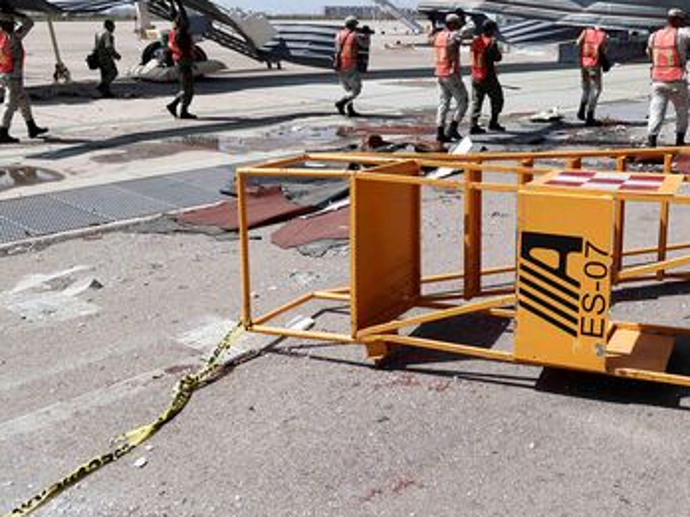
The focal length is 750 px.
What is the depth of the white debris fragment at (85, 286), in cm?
525.8
